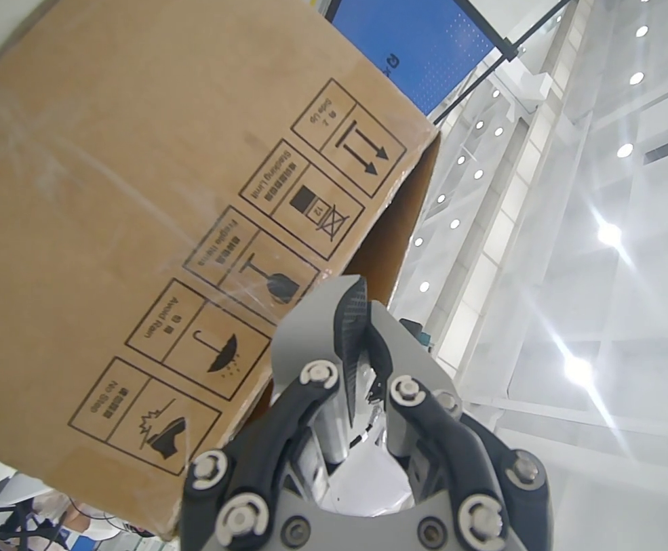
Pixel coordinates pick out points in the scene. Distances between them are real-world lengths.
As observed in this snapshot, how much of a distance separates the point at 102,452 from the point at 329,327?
11.1 cm

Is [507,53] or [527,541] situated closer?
[527,541]

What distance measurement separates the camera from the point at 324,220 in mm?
154

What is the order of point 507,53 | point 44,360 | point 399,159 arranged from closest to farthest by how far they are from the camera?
point 44,360 → point 399,159 → point 507,53

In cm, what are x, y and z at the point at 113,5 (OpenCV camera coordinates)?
(-8.8, -10.7, 13.6)

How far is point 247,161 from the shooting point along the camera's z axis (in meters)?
0.146

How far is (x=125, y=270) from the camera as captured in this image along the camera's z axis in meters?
0.134

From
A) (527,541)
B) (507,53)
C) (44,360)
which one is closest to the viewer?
(527,541)

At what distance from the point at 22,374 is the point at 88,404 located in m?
0.026

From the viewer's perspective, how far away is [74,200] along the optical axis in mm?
131

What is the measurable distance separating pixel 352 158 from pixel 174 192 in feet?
0.259

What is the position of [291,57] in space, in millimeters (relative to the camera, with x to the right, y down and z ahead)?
(-19, -97, 152)

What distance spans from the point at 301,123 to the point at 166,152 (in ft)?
0.189

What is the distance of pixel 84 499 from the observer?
126mm

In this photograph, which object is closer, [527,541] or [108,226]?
[527,541]

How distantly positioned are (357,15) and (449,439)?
2.782 m

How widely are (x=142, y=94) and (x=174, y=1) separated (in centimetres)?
4.3

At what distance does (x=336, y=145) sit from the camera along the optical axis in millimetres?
156

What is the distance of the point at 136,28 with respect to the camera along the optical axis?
0.138 metres

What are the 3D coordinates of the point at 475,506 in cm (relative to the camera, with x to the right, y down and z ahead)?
(2.7, 4.5, 5.6)

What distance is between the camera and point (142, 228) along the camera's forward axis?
0.136 meters

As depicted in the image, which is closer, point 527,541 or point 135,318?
point 527,541

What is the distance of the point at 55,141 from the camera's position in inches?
5.11
